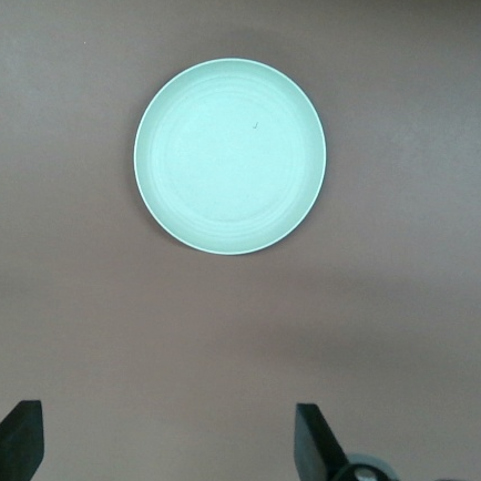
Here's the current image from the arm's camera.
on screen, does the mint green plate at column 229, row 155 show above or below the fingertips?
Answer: In the image, the mint green plate at column 229, row 155 is above the fingertips.
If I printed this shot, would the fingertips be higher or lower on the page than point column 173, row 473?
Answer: In the shot, the fingertips appear higher than point column 173, row 473.
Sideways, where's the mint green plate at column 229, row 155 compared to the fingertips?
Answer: It comes to 4.9 centimeters to the right.
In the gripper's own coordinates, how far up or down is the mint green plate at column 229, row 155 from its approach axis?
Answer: Move 14.0 centimeters up.
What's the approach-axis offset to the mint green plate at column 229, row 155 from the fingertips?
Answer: 37.3 centimeters.
